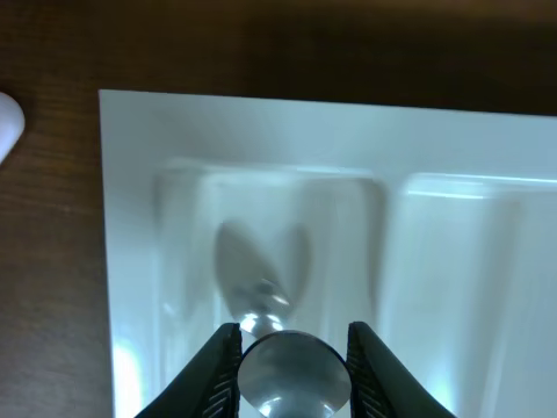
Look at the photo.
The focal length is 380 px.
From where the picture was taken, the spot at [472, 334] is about 17.3 cm away.
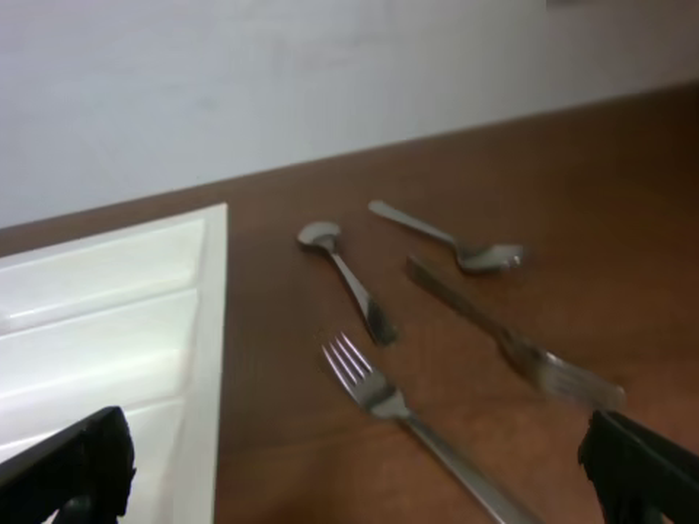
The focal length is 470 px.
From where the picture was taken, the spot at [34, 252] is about 42.8 cm away.
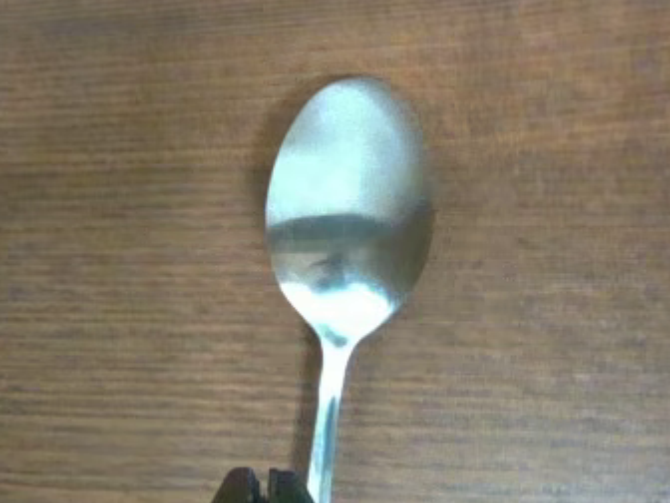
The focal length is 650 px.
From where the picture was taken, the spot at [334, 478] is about 17.3 cm away.
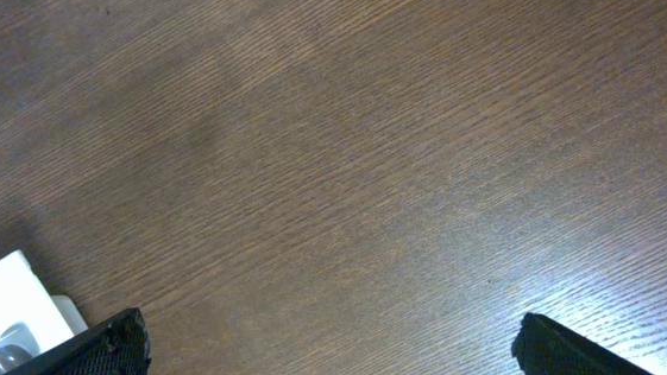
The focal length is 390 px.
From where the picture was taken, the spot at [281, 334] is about 24.8 cm away.
